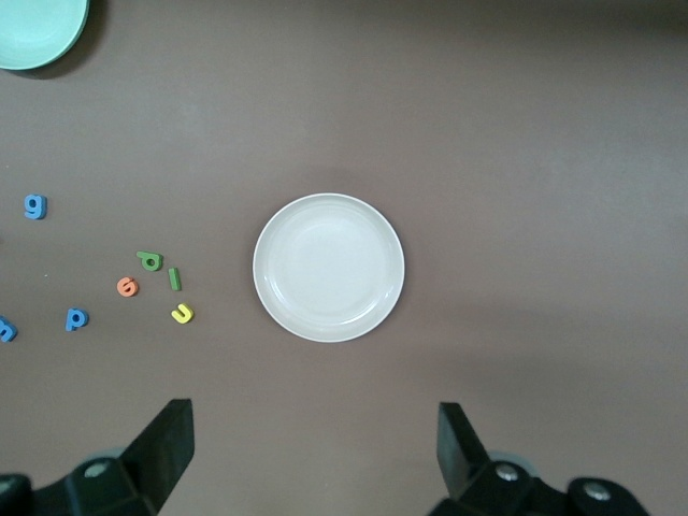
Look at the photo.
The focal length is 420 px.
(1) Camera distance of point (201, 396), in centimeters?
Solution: I'd estimate 60.4 centimeters.
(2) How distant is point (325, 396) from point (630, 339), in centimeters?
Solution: Roughly 43.2 centimeters.
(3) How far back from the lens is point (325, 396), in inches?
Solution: 23.5 inches.
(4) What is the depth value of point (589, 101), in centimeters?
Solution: 52.9 centimeters or so.
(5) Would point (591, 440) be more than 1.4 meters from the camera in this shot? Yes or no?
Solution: No
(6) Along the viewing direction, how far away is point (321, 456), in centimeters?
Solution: 60.8 centimeters.
